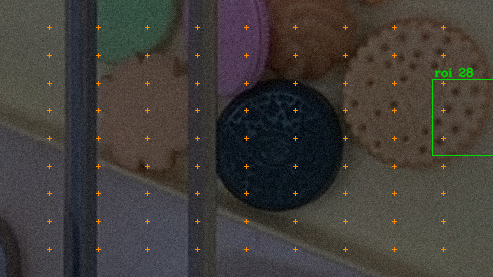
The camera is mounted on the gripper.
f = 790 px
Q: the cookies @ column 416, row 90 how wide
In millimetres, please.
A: 48 mm.
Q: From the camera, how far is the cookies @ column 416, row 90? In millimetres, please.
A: 257 mm.
